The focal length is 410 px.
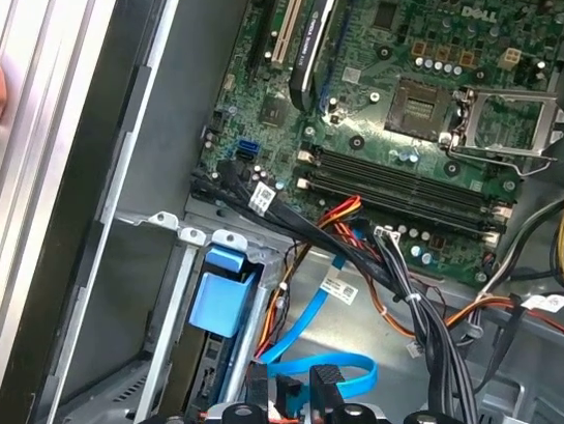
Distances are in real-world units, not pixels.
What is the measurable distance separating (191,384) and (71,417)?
0.074 meters

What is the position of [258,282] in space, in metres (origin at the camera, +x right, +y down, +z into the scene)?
(-0.012, 0.035, 0.203)

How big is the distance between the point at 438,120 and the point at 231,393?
0.249m

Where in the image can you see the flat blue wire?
[359, 386]

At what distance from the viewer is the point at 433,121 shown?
0.323m

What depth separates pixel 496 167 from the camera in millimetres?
313

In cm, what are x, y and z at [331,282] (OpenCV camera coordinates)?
(3.4, 4.8, 28.3)

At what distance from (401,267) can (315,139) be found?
0.127 m

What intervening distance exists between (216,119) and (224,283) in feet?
0.601

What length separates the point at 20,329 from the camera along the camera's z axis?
183 mm

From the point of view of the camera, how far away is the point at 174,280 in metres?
0.352

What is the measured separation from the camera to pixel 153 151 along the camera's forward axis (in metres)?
0.257

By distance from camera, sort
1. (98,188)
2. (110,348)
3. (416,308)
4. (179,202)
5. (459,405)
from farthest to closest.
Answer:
(179,202) > (110,348) > (416,308) > (459,405) > (98,188)

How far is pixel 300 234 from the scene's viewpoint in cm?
26.6

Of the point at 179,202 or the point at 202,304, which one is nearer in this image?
the point at 202,304

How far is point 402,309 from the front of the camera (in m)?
0.329

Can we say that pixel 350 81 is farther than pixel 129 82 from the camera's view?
Yes

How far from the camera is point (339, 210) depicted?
264 millimetres
